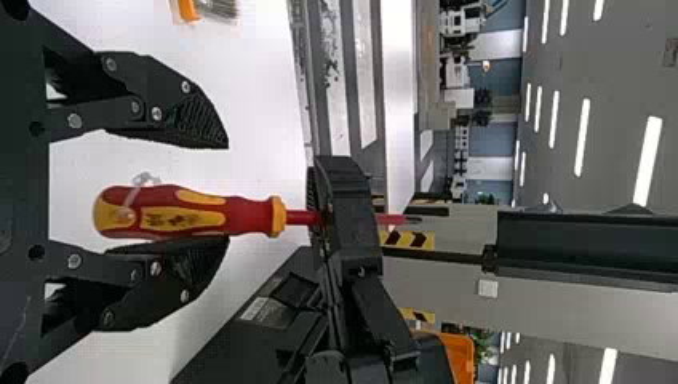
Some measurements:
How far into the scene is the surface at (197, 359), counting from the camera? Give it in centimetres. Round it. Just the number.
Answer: 42
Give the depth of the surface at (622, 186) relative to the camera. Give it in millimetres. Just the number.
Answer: 4051
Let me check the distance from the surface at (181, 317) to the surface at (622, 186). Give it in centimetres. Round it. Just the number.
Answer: 508
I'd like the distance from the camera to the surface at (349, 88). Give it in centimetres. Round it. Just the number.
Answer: 301
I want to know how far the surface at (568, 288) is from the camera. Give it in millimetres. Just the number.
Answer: 2211
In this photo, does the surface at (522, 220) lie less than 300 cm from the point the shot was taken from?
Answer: yes
